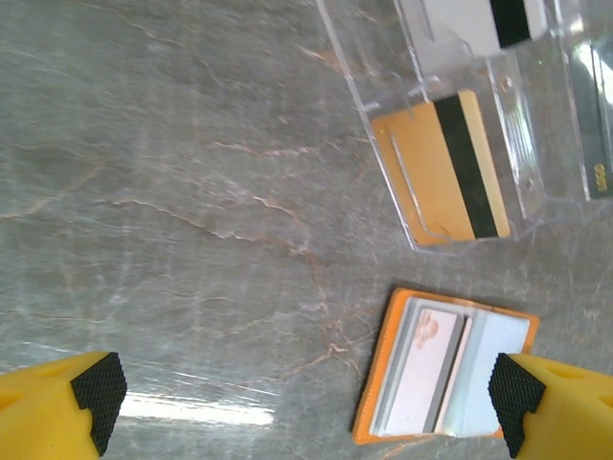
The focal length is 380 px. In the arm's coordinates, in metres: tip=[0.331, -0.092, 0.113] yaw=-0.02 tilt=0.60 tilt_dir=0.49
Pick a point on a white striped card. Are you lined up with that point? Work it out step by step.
White striped card: at (474, 17)
Going straight down, the gripper lands at: (198, 273)
Error right in the picture ≈ 0.118 m
Error up in the picture ≈ 0.115 m
Picture right, in the arm's axes = (cos(yaw), sin(yaw)) = (cos(-0.02), sin(-0.02)) = (1.000, -0.020)
Picture up, in the arm's axes = (-sin(yaw), cos(yaw)) = (0.020, 1.000)
Move = error right * picture right + error up * picture up = 0.118 * (1.000, -0.020) + 0.115 * (0.020, 1.000) = (0.120, 0.113) m
Target = tip + move = (0.331, -0.092) + (0.120, 0.113) = (0.451, 0.021) m
Distance to move = sqrt(0.120^2 + 0.113^2) = 0.165 m
Lined up (within 0.02 m)? 0.165 >= 0.02, so no
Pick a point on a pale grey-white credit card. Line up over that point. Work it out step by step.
Pale grey-white credit card: at (431, 369)
Going straight down, the gripper lands at: (198, 273)
Error right in the picture ≈ 0.149 m
Error up in the picture ≈ -0.088 m
Picture right, in the arm's axes = (cos(yaw), sin(yaw)) = (cos(-0.02), sin(-0.02)) = (1.000, -0.020)
Picture up, in the arm's axes = (-sin(yaw), cos(yaw)) = (0.020, 1.000)
Move = error right * picture right + error up * picture up = 0.149 * (1.000, -0.020) + (-0.088) * (0.020, 1.000) = (0.147, -0.091) m
Target = tip + move = (0.331, -0.092) + (0.147, -0.091) = (0.478, -0.183) m
Distance to move = sqrt(0.147^2 + (-0.091)^2) = 0.173 m
Lined up before moving (within 0.02 m)? 0.173 >= 0.02, so no
